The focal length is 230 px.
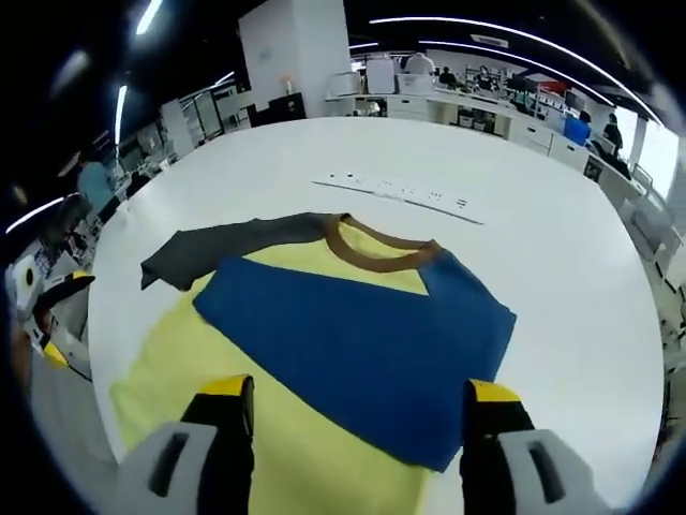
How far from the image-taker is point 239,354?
0.181 metres

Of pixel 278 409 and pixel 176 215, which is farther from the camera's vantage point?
pixel 176 215

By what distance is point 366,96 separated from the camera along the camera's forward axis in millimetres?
1730

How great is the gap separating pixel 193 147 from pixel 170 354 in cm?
641.1

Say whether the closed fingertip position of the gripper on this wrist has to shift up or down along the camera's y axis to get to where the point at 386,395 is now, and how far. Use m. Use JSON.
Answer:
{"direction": "down", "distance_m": 0.032}

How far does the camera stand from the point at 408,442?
0.123m

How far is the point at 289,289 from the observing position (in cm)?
22.1

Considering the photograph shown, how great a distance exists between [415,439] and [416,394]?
3.5 centimetres

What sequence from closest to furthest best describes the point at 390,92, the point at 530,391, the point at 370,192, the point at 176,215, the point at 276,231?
1. the point at 530,391
2. the point at 276,231
3. the point at 370,192
4. the point at 176,215
5. the point at 390,92

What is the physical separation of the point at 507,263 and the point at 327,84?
271.9cm

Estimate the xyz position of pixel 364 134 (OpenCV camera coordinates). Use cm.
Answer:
(3.1, -42.5, 58.4)

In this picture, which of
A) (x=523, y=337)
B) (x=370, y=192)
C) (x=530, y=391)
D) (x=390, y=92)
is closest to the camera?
(x=530, y=391)

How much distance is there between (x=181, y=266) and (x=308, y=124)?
0.834m

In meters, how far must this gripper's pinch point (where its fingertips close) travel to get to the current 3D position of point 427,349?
0.063

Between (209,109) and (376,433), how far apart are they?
6.713 metres

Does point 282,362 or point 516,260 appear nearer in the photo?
point 282,362

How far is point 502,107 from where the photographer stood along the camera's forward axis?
1.560m

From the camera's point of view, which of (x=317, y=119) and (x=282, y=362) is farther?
(x=317, y=119)

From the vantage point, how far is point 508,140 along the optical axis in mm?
1358

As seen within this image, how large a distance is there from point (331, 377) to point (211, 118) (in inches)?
262.48

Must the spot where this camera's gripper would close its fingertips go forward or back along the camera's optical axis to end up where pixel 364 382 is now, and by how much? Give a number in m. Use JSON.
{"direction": "forward", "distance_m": 0.030}

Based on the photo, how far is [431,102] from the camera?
1.570 meters

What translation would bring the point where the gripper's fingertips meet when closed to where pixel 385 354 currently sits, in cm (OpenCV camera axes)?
(1.3, 0.7, 4.2)

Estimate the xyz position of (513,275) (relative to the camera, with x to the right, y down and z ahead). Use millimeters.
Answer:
(181, -1, 210)

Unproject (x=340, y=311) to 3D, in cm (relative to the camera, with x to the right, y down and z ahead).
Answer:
(-1.3, 3.2, 20.0)

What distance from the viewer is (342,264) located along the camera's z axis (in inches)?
9.38

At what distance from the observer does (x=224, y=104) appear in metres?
3.720
